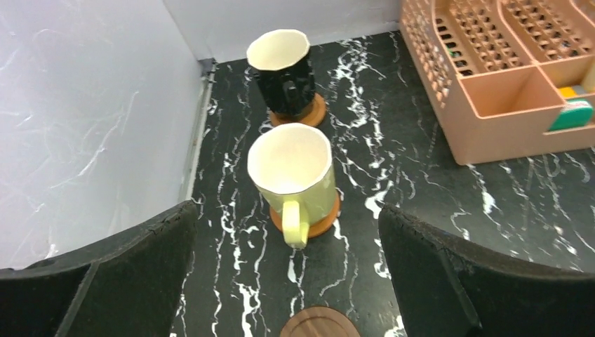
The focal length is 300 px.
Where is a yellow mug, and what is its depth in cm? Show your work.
Pixel: (290, 154)
Edge pixels: (265, 199), (332, 165)
Span in the image = √((332 − 265)² + (199 − 165)²) = 75 px
Actual span ≈ 7.1 cm
Depth = focal length × actual span / span in the image = 300 × 7.1 / 75 = 28.4 cm
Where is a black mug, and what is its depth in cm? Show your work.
Pixel: (278, 53)
Edge pixels: (255, 79), (312, 71)
Span in the image = √((312 − 255)² + (79 − 71)²) = 58 px
Actual span ≈ 7.7 cm
Depth = focal length × actual span / span in the image = 300 × 7.7 / 58 = 39.8 cm
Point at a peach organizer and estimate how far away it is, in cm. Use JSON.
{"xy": [501, 50], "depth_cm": 38.8}
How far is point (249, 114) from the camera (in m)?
0.51
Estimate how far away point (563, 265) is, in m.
0.30
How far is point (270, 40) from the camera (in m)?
0.41
